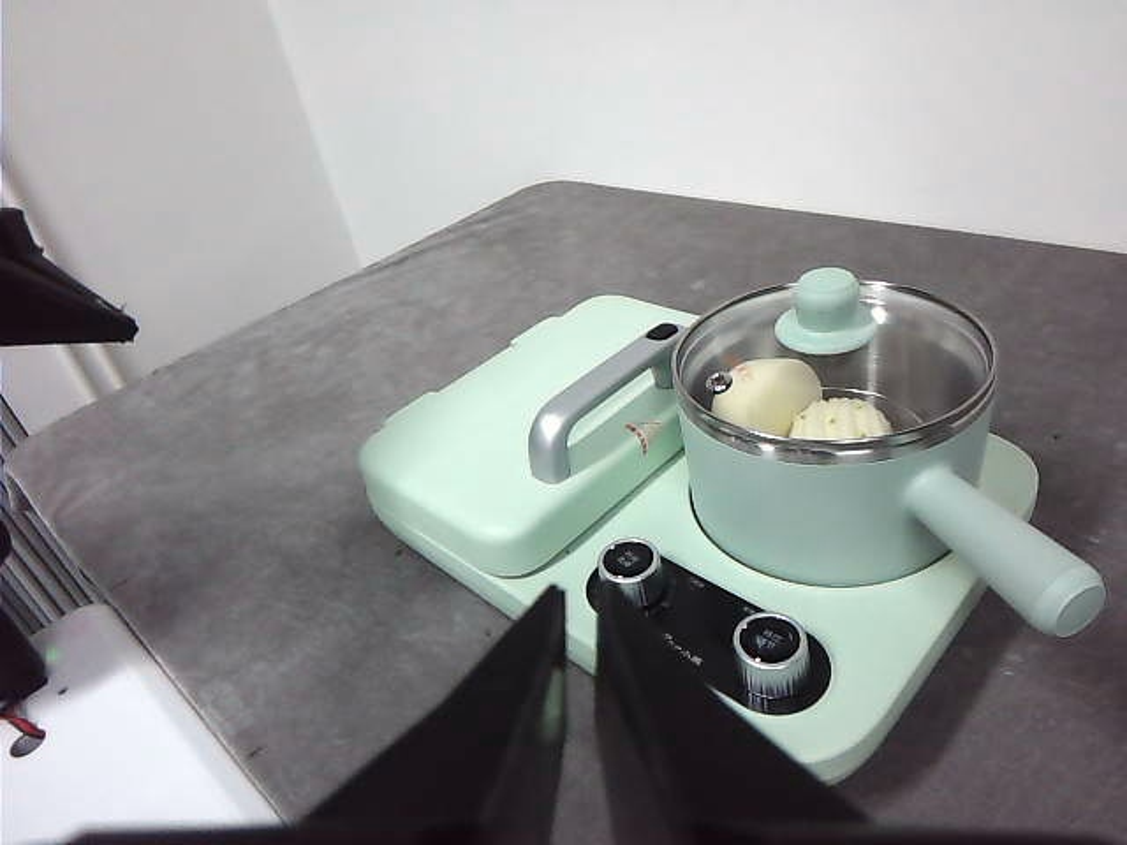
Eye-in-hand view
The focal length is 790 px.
Q: Estimate depth: the lid seen at [883, 344]. (Unit: inches)
A: That's 16.5in.
Q: what length is the lid seen at [883, 344]
(Unit: inches)
A: Estimated 6.0in.
Q: How long would a straight line from the lid seen at [883, 344] to the chrome handle seen at [647, 352] be? (Unit: inches)
A: Roughly 5.2in.
Q: Checking: how far is the chrome handle seen at [647, 352] from my camera right now? (Unit: inches)
A: I'd estimate 18.7in.
